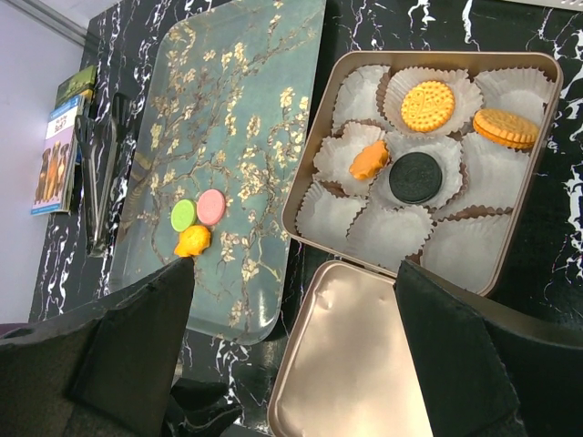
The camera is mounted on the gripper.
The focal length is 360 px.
Which side of centre, left or right, is the only one the orange cookie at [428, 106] is absent from? Answer: left
Would moving the gripper left in the camera's view bring it closer to the black disc at [415, 173]? Answer: no
With depth measured from the camera, does `depth(the black disc at [415, 173]) < depth(the green disc at [183, 218])` hold? Answer: yes
Moving the green disc at [183, 218] only sideways to close the gap with the orange cookie, does it go right or left? Answer: right
If this photo were rotated 90 degrees clockwise, would the black disc at [415, 173] end up above or below the green disc at [183, 218]? Answer: below
Would it be a mistake to say the black disc at [415, 173] is farther from the camera than the green disc at [183, 218]? Answer: yes
